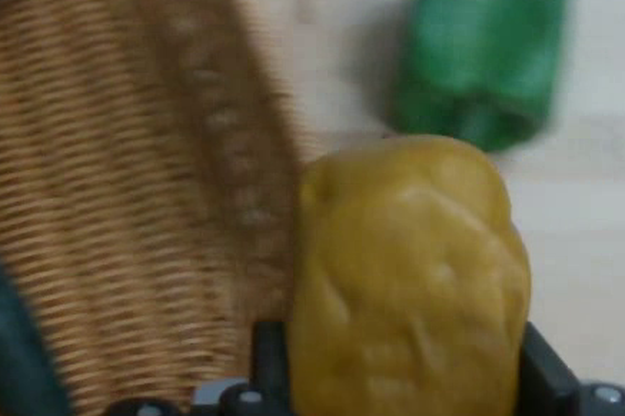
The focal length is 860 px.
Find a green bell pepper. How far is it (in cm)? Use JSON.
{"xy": [486, 15], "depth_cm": 31.5}
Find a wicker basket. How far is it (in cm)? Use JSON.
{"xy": [96, 110], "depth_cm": 36.3}
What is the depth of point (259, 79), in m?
0.320
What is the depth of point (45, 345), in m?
0.341
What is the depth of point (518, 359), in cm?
15.7
